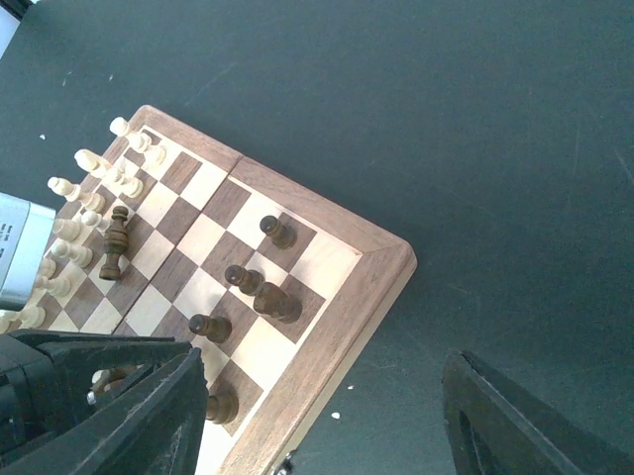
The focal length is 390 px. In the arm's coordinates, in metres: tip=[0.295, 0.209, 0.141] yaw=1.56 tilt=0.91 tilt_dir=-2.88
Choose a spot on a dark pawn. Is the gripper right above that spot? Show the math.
Dark pawn: pixel (282, 235)
Where the gripper would land: (406, 392)
Offset right in the picture ≈ -0.059 m
Offset up in the picture ≈ 0.086 m
Picture right, in the arm's axes = (cos(yaw), sin(yaw)) = (cos(1.56), sin(1.56)) = (0.011, 1.000)
Picture up, in the arm's axes = (-sin(yaw), cos(yaw)) = (-1.000, 0.011)
Move = offset right * picture right + offset up * picture up = -0.059 * (0.011, 1.000) + 0.086 * (-1.000, 0.011) = (-0.087, -0.058) m
New position = tip + move = (0.295, 0.209) + (-0.087, -0.058) = (0.208, 0.151) m
Length of the move = sqrt((-0.087)^2 + (-0.058)^2) = 0.105 m
Lined up (within 0.02 m)? 0.105 >= 0.02, so no
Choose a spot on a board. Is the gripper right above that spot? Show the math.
Board: pixel (196, 213)
Where the gripper would land: (406, 392)
Offset right in the picture ≈ -0.134 m
Offset up in the picture ≈ 0.122 m
Picture right, in the arm's axes = (cos(yaw), sin(yaw)) = (cos(1.56), sin(1.56)) = (0.011, 1.000)
Picture up, in the arm's axes = (-sin(yaw), cos(yaw)) = (-1.000, 0.011)
Move = offset right * picture right + offset up * picture up = -0.134 * (0.011, 1.000) + 0.122 * (-1.000, 0.011) = (-0.123, -0.133) m
New position = tip + move = (0.295, 0.209) + (-0.123, -0.133) = (0.172, 0.076) m
Length of the move = sqrt((-0.123)^2 + (-0.133)^2) = 0.181 m
Lined up (within 0.02 m)? 0.181 >= 0.02, so no
